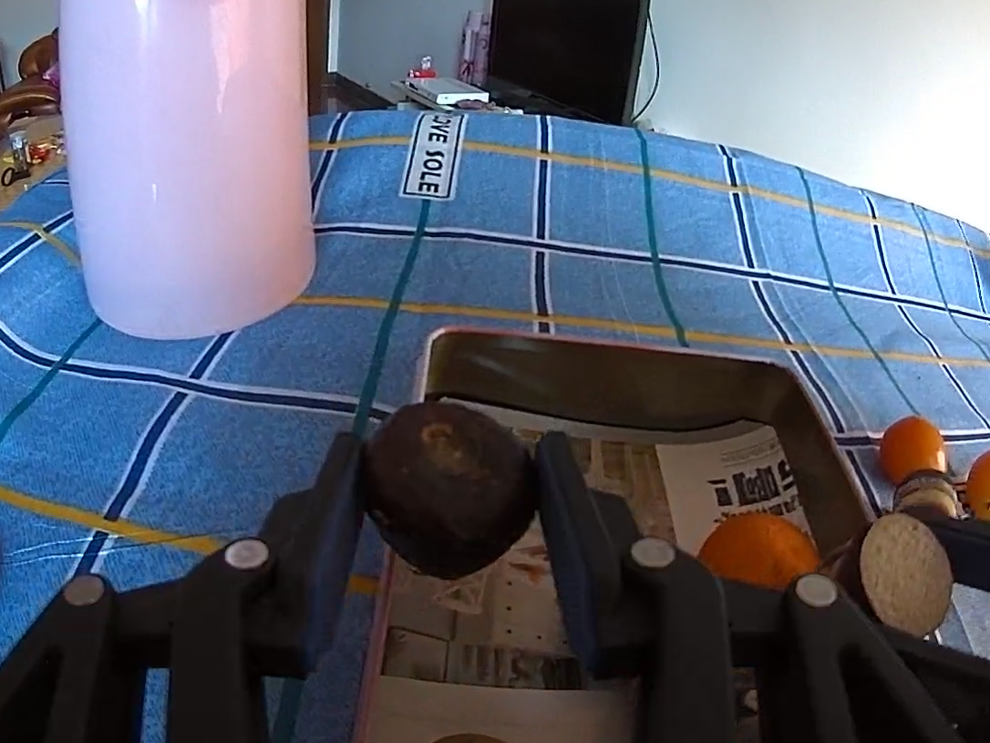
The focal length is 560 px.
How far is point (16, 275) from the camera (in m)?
0.242
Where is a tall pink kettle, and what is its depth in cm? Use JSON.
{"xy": [184, 101], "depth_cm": 20.3}
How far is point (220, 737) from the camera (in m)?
0.043
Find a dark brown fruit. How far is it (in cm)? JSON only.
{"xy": [448, 479], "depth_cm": 10.6}
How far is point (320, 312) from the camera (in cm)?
28.3
